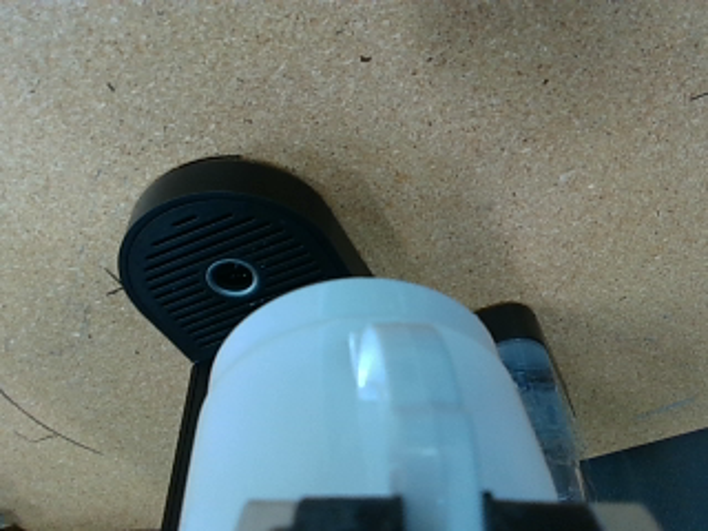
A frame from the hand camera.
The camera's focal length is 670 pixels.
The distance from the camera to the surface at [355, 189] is 365 mm.
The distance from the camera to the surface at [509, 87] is 327 mm.
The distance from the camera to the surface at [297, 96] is 327 mm.
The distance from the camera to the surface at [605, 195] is 373 mm.
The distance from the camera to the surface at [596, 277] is 416 mm.
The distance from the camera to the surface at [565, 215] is 382 mm.
